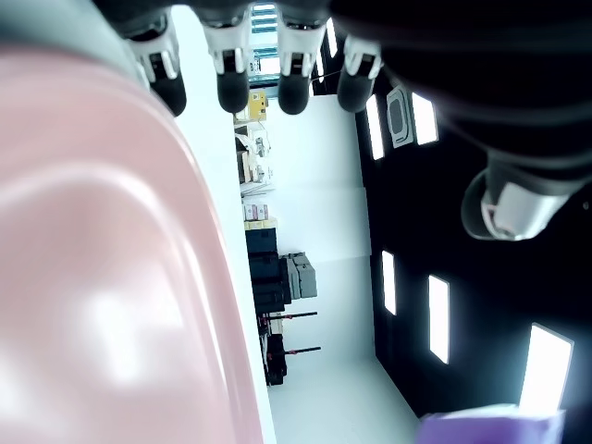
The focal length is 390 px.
The z-distance from the camera to the spot at pixel <354, 351> is 3.9 m.
The distance between the lens and the spot at pixel <333, 321> is 3.8 m.
The spot at pixel <332, 316> has a depth from the camera of 3.8 m.
